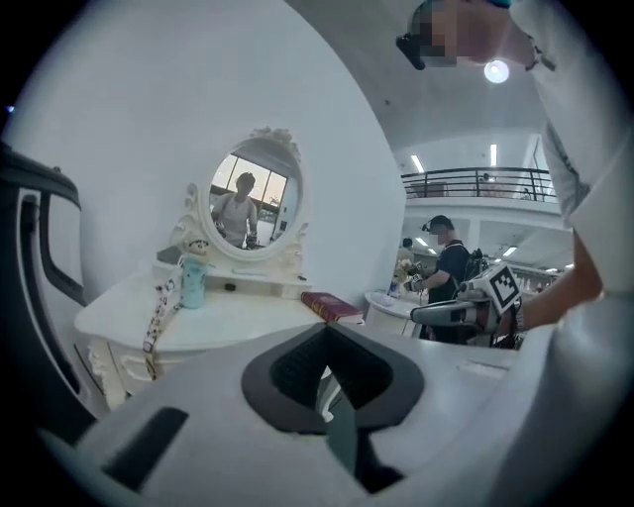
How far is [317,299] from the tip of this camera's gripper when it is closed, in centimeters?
57.5

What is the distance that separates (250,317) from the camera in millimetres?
423

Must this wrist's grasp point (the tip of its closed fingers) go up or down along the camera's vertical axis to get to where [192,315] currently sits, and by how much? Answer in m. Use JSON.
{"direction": "down", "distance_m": 0.118}

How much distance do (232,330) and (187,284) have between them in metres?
0.182

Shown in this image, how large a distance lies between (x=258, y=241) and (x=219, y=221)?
0.206 meters

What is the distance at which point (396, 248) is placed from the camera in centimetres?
178.8

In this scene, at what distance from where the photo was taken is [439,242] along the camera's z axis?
125.9cm

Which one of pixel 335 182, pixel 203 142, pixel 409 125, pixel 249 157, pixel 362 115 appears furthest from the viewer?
pixel 409 125

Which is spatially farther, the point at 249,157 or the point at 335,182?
the point at 335,182

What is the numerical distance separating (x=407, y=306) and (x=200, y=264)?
128.9 centimetres

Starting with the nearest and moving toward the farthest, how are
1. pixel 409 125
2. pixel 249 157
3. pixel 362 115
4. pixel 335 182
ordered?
pixel 249 157 < pixel 335 182 < pixel 362 115 < pixel 409 125

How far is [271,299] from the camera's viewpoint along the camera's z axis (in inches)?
24.47

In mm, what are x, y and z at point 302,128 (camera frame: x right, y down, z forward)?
(-119, -746, 747)

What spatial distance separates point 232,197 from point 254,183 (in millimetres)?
132

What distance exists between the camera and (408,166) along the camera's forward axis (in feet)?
16.924

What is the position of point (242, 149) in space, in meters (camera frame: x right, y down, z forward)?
(-0.385, -0.494, 0.585)

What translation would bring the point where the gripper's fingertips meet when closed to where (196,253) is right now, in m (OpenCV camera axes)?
(-0.366, -0.046, 0.242)

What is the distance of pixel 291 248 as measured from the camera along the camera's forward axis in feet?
2.685

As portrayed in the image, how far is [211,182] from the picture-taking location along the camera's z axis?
518 millimetres

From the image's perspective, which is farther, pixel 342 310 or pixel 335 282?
pixel 335 282

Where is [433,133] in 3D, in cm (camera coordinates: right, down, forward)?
(340.2, -363.7, 320.6)

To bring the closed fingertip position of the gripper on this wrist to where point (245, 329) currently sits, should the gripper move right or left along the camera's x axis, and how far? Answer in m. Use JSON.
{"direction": "left", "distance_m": 0.220}

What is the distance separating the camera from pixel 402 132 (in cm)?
374.5

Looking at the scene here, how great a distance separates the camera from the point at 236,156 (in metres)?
0.579

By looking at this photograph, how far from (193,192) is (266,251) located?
0.425 metres

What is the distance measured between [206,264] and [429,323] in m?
0.554
